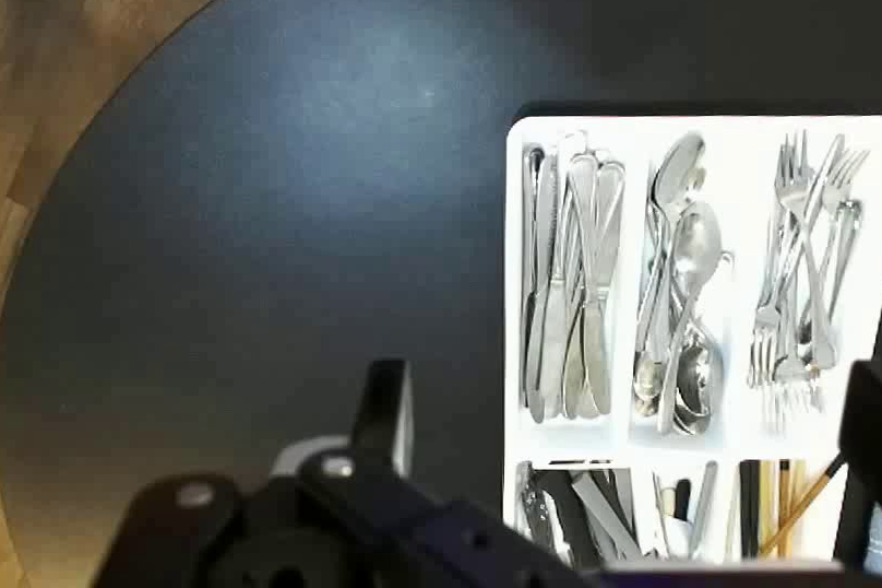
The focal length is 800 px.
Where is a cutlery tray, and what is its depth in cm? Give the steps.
Position in the image: (741, 181)
Edges: (505, 336), (874, 340)
Size in the image = √((874 - 505)² + (340 - 336)²) = 369 px
Actual size ≈ 29.2 cm
Depth = focal length · actual size / size in the image = 800 · 29.2 / 369 = 63.3 cm
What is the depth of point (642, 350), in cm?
65.6
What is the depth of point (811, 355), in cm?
66.2
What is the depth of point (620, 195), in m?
0.608
